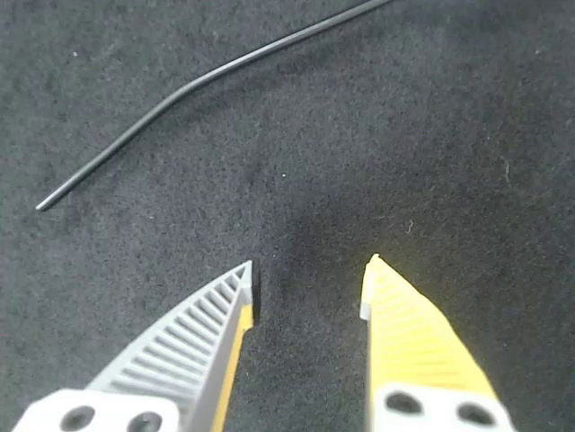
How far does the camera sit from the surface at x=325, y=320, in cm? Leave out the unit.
14.4
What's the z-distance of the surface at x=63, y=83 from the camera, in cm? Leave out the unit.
12.9
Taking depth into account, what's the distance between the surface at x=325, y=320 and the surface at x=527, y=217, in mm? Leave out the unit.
76
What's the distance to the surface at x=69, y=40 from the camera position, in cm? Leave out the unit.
12.7
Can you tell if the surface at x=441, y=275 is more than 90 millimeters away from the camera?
yep
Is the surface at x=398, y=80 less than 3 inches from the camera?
nope
